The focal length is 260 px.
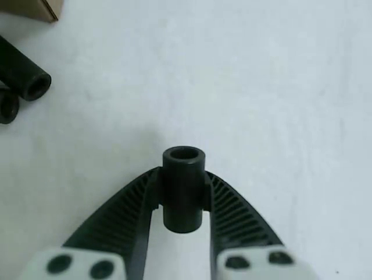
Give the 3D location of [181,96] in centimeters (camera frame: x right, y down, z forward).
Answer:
(-0.6, -2.6, 15.5)

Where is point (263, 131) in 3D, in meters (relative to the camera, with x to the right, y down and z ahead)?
(0.043, -0.005, 0.156)

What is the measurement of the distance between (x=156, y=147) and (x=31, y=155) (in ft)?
0.22

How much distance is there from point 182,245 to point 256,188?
5.2 centimetres

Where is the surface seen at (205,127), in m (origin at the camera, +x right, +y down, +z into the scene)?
(0.008, -0.007, 0.153)

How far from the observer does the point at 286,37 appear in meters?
0.17

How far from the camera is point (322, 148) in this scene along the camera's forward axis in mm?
158

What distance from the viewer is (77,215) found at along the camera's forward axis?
0.14m

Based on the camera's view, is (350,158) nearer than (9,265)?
No

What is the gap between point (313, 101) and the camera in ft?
0.53

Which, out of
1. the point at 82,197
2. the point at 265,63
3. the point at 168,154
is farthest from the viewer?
the point at 265,63

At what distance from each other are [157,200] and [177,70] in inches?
3.09

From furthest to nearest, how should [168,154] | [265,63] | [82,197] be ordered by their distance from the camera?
[265,63]
[82,197]
[168,154]

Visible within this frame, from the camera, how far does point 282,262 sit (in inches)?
2.91

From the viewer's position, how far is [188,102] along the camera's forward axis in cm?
15.5

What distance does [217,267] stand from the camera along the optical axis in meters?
0.07

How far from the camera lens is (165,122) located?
0.15 metres

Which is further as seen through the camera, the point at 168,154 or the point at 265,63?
the point at 265,63

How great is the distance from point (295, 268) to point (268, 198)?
0.08m

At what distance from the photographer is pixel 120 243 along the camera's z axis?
8.2 centimetres

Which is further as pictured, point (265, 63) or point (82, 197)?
point (265, 63)

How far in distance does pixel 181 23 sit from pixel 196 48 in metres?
0.02

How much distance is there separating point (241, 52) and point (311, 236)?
0.12 meters
